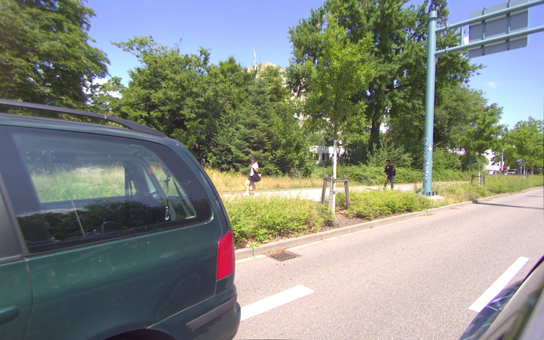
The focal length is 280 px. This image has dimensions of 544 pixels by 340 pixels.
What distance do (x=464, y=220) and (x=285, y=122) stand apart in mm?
13263

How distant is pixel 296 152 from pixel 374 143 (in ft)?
35.8

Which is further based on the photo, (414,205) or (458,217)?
(414,205)

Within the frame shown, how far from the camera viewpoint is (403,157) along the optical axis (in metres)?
22.8

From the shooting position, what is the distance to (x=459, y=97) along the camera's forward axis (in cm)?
3271

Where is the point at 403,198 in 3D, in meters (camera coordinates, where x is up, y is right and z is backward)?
(-1.00, 4.41, -9.20)

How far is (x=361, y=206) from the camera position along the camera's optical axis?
774 centimetres

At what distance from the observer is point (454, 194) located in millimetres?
12264

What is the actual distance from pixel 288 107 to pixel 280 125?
10.7m

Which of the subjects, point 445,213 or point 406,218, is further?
point 445,213

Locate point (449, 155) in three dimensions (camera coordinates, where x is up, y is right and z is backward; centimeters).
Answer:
(124, 2006, -3111)

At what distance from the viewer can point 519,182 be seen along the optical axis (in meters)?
18.6

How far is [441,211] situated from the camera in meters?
9.82

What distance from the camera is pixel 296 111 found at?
26.2 feet

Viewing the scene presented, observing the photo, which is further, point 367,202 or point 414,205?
point 414,205

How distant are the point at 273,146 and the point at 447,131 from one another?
2300cm

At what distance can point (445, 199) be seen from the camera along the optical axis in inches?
440

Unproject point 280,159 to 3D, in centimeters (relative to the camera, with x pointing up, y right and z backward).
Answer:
(50, 81, -1917)

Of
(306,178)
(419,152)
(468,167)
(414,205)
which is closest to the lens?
(414,205)

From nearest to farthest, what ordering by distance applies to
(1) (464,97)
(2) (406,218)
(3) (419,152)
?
(2) (406,218), (3) (419,152), (1) (464,97)

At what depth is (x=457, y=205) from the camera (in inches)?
443

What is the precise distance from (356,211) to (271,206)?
287 cm

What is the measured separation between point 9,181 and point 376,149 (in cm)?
2286
